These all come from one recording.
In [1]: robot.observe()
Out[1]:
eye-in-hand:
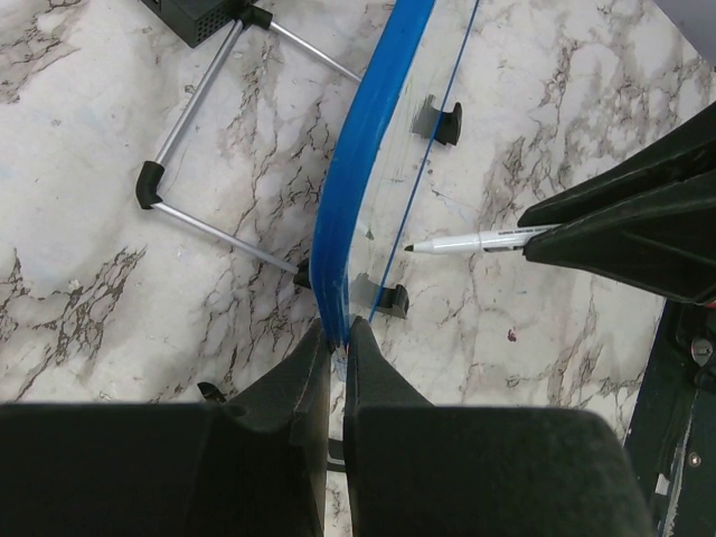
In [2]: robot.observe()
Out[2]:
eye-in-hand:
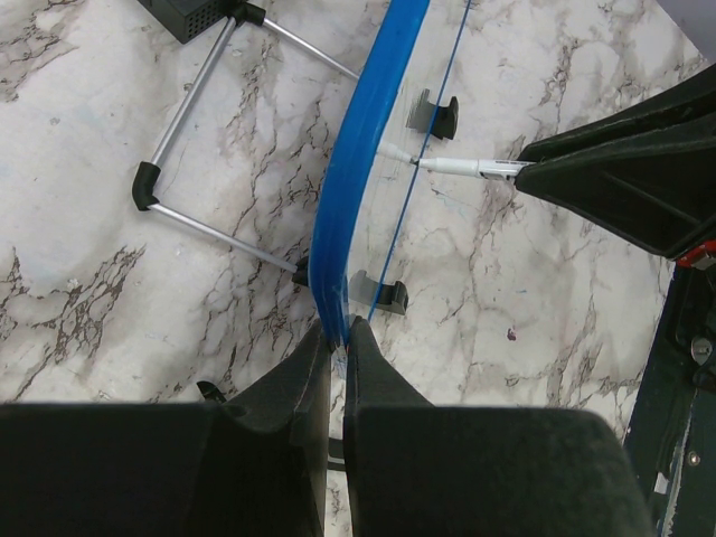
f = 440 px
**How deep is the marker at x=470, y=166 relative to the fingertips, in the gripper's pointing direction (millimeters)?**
98 mm

